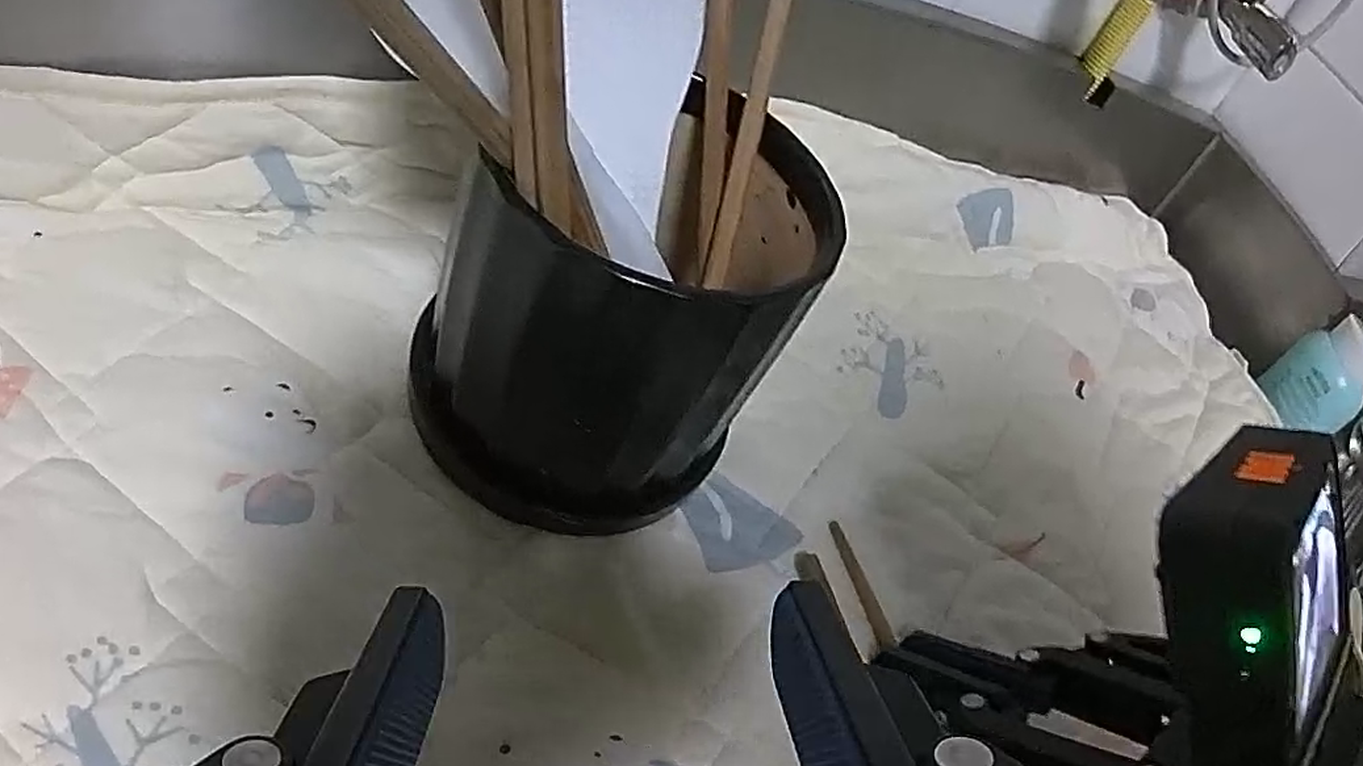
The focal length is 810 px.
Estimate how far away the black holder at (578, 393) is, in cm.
21.8
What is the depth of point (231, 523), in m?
0.226
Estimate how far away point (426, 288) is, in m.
0.299
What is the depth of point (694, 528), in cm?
27.3
